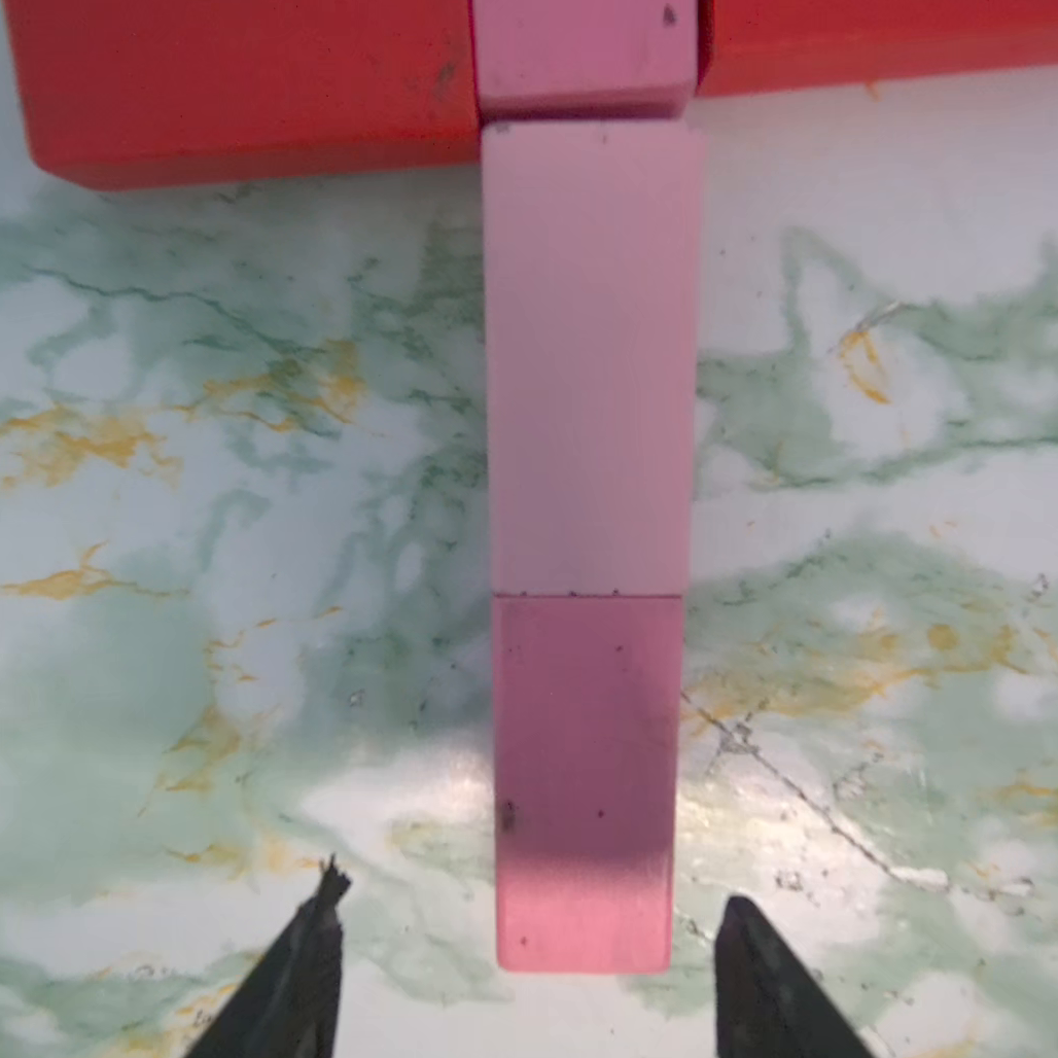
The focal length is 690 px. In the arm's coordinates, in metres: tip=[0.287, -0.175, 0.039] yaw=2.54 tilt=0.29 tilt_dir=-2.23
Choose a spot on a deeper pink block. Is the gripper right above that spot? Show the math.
Deeper pink block: at (584, 777)
Going straight down, the gripper lands at: (514, 870)
Gap right in the image ≈ 0.011 m
Gap up in the image ≈ 0.015 m
Image right, in the arm's axes = (cos(yaw), sin(yaw)) = (cos(2.54), sin(2.54)) = (-0.824, 0.566)
Image up, in the arm's axes = (-sin(yaw), cos(yaw)) = (-0.566, -0.824)
Move = gap right · image right + gap up · image up = 0.011 · (-0.824, 0.566) + 0.015 · (-0.566, -0.824) = (-0.018, -0.006) m
Target = tip + move = (0.287, -0.175) + (-0.018, -0.006) = (0.269, -0.181) m
Length of the move = √((-0.018)² + (-0.006)²) = 0.019 m
Lined up (within 0.02 m)? 0.019 < 0.02, so yes
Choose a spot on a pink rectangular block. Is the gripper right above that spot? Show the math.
Pink rectangular block: at (578, 35)
Going straight down, the gripper lands at: (514, 870)
Gap right in the image ≈ 0.009 m
Gap up in the image ≈ 0.111 m
Image right, in the arm's axes = (cos(yaw), sin(yaw)) = (cos(2.54), sin(2.54)) = (-0.824, 0.566)
Image up, in the arm's axes = (-sin(yaw), cos(yaw)) = (-0.566, -0.824)
Move = gap right · image right + gap up · image up = 0.009 · (-0.824, 0.566) + 0.111 · (-0.566, -0.824) = (-0.070, -0.086) m
Target = tip + move = (0.287, -0.175) + (-0.070, -0.086) = (0.217, -0.261) m
Length of the move = √((-0.070)² + (-0.086)²) = 0.111 m
Lined up (within 0.02 m)? 0.111 ≥ 0.02, so no
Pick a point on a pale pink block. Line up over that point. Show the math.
Pale pink block: at (584, 359)
Going straight down, the gripper lands at: (514, 870)
Gap right in the image ≈ 0.011 m
Gap up in the image ≈ 0.073 m
Image right, in the arm's axes = (cos(yaw), sin(yaw)) = (cos(2.54), sin(2.54)) = (-0.824, 0.566)
Image up, in the arm's axes = (-sin(yaw), cos(yaw)) = (-0.566, -0.824)
Move = gap right · image right + gap up · image up = 0.011 · (-0.824, 0.566) + 0.073 · (-0.566, -0.824) = (-0.050, -0.054) m
Target = tip + move = (0.287, -0.175) + (-0.050, -0.054) = (0.237, -0.229) m
Length of the move = √((-0.050)² + (-0.054)²) = 0.074 m
Lined up before moving (within 0.02 m)? 0.074 ≥ 0.02, so no
